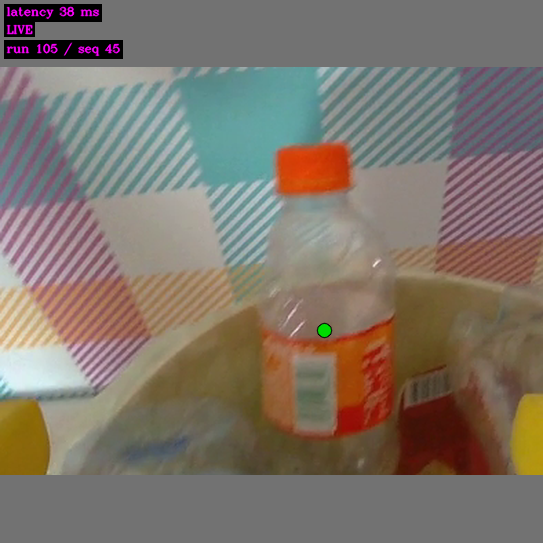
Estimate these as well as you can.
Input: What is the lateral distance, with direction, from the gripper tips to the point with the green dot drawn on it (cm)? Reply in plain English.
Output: I'd say 1.9 centimetres right.
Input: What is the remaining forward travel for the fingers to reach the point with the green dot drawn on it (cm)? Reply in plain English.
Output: 9.7 centimetres in the pointing direction.
